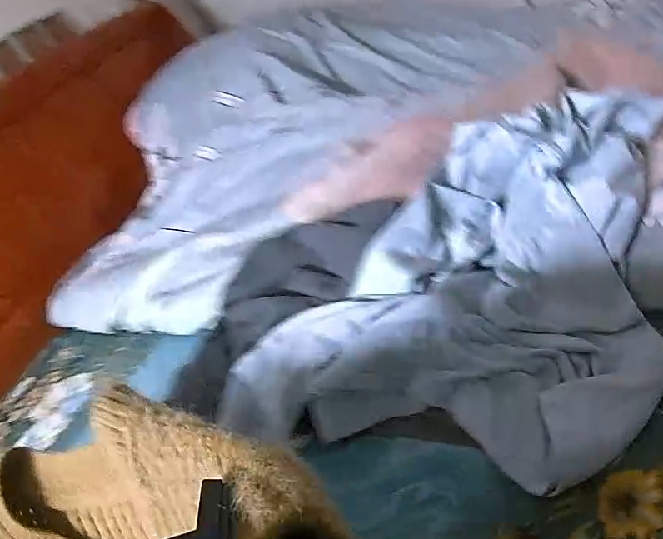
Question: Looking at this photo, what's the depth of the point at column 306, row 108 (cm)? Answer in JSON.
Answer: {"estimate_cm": 82.9}

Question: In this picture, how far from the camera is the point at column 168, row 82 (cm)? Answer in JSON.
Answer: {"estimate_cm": 111.4}

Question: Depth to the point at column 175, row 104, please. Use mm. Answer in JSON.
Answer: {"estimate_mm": 1070}

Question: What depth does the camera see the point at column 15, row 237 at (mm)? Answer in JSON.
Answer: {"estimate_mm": 1058}

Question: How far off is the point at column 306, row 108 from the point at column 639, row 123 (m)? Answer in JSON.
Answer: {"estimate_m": 0.579}

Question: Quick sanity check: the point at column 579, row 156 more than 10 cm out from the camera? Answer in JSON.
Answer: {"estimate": true}

